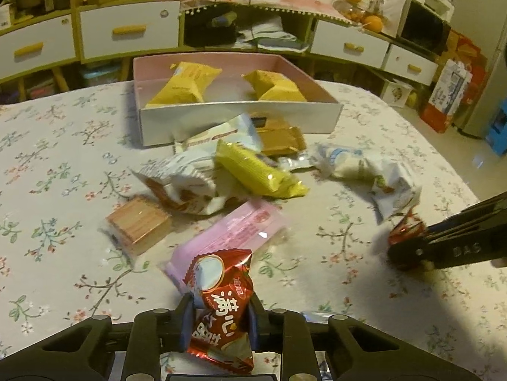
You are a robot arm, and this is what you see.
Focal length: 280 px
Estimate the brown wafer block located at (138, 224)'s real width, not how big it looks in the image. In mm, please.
~44 mm
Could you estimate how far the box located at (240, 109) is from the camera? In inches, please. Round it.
~11 in
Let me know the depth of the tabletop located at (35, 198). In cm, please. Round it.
~23 cm
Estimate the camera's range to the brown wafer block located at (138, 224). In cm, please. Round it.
~20 cm
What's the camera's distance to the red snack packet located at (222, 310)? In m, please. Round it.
~0.12 m
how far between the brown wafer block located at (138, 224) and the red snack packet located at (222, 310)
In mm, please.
~108 mm
